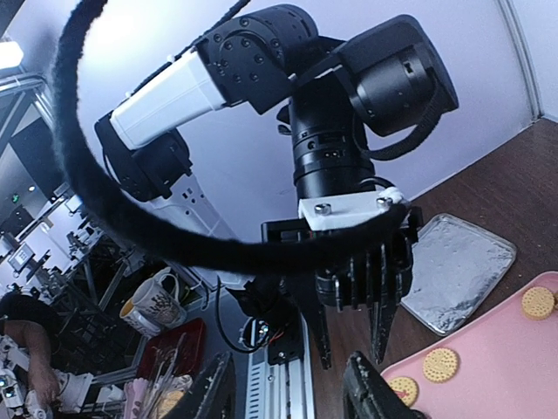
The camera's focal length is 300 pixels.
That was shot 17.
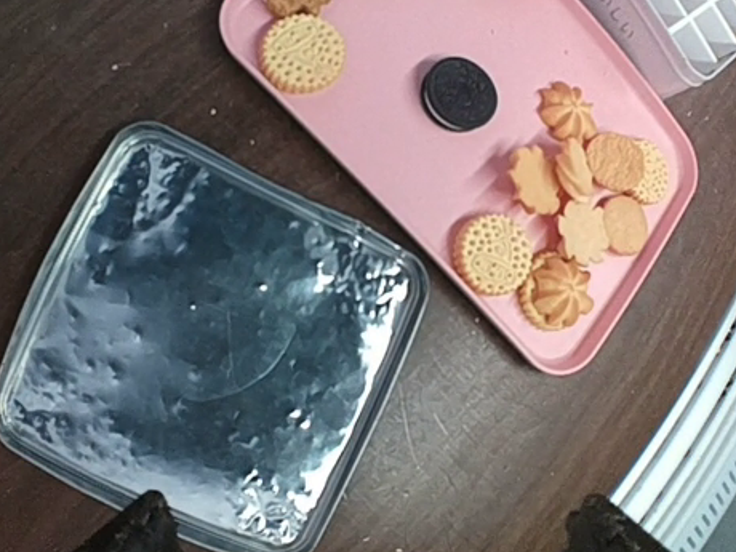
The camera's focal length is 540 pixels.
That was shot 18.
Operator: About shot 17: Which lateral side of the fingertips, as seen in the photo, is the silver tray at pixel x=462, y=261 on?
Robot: right
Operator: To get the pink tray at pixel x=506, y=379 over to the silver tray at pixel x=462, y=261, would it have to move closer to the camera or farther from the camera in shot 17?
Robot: farther
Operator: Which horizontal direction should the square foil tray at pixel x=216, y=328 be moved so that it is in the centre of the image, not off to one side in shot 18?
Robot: right
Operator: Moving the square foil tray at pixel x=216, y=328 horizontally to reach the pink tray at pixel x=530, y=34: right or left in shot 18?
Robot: right
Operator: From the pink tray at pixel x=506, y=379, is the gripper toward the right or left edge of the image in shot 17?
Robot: left
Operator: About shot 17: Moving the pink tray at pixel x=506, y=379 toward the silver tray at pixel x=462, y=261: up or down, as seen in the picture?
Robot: up
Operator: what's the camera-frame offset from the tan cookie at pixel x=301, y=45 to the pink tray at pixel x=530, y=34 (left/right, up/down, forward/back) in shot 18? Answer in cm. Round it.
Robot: right: 15, up: 3, forward: 6
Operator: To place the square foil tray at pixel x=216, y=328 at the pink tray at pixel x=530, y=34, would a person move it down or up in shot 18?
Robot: up
